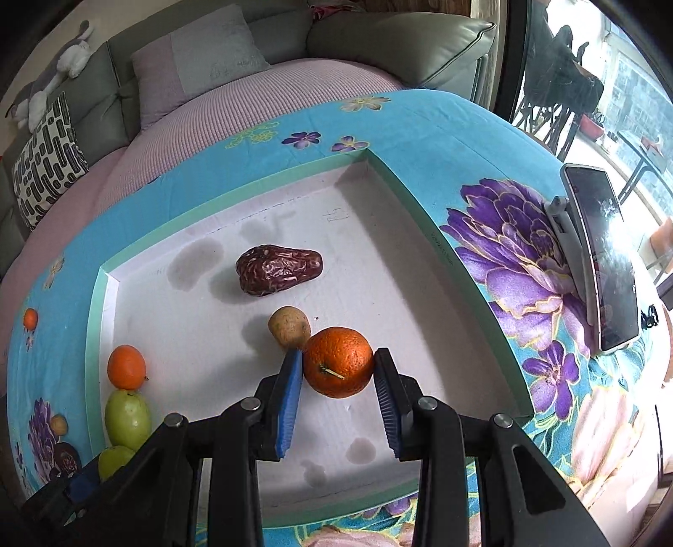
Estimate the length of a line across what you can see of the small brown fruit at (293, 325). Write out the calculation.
True span ≈ 2.2 cm
Opposite edges: (275, 338), (307, 317)
Span in the image = √((307 - 275)² + (338 - 317)²) = 38 px
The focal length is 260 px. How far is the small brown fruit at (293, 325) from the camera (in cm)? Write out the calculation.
Depth = focal length · true span / span in the image = 260 · 2.2 / 38 = 15.1 cm
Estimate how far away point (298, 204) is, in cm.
21.8
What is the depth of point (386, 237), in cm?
19.0
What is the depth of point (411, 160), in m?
0.234
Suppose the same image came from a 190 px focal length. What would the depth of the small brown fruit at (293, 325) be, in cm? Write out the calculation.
Depth = focal length · true span / span in the image = 190 · 2.2 / 38 = 11.0 cm
